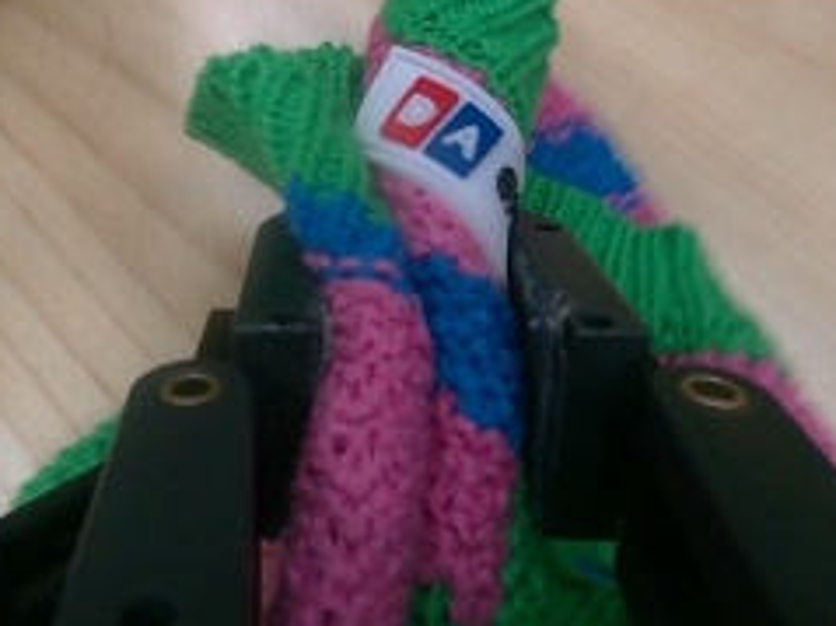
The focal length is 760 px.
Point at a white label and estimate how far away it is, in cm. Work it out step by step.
Position in the image: (438, 134)
Edge pixels: (427, 187), (502, 108)
Apparent span = √((502 - 427)² + (187 - 108)²) = 109 px
Actual span ≈ 1.4 cm
Depth = focal length × actual span / apparent span = 760 × 1.4 / 109 = 9.8 cm
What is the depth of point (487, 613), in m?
0.07
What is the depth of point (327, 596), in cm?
6.8
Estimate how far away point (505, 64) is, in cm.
9.4
